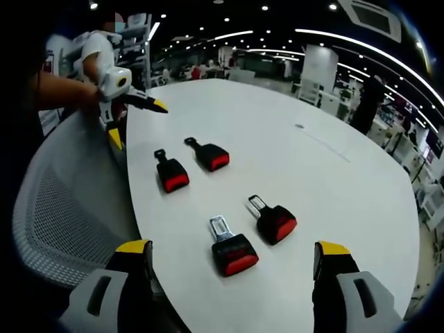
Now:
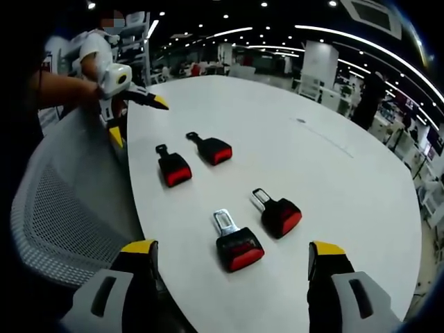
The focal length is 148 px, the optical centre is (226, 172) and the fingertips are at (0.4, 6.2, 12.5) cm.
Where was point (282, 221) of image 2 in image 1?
[276, 228]
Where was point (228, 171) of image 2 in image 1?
[225, 177]
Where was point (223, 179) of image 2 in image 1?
[220, 184]
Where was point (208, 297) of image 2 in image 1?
[204, 300]
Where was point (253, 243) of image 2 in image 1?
[248, 250]
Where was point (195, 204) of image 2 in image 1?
[192, 209]
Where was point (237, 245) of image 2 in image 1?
[232, 251]
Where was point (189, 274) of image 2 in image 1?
[185, 278]
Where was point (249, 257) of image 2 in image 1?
[244, 262]
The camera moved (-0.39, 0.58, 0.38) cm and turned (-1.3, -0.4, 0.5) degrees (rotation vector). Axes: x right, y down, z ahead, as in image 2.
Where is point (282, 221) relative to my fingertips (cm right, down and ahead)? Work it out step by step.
Same point in image 1: (276, 228)
Lens distortion: small
Without the rotation = (276, 228) rotated by (1.3, 0.4, -0.5) degrees = (277, 224)
Shift in x = 277 − 282 = -5 px, too small to triangulate
Depth by eye ≈ 18.7 cm
Right of the camera ≈ 7.7 cm
Down from the camera ≈ 6.8 cm
From the fingertips = (right, down, depth) − fingertips = (7.7, 6.8, 18.7) − (0.4, 6.2, 12.5) = (7.3, 0.6, 6.2) cm
Would closing now pinch that exact spot? no
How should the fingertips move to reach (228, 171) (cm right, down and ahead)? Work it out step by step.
Same point in image 1: (225, 177)
Lens distortion: small
Without the rotation = (225, 177) rotated by (1.3, 0.4, -0.5) degrees = (226, 174)
Shift in y = 174 − 171 = 3 px, too small to triangulate
Depth by eye ≈ 29.9 cm
Right of the camera = (x − centre x) × depth / focal length = (228 − 226) × 29.9 / 148 = 0.4 cm
Down from the camera = (y − centre y) × depth / focal length = (171 − 172) × 29.9 / 148 = -0.2 cm
From the fingertips = (right, down, depth) − fingertips = (0.4, -0.2, 29.9) − (0.4, 6.2, 12.5) = (0.0, -6.4, 17.4) cm
Would closing now pinch that exact spot? no
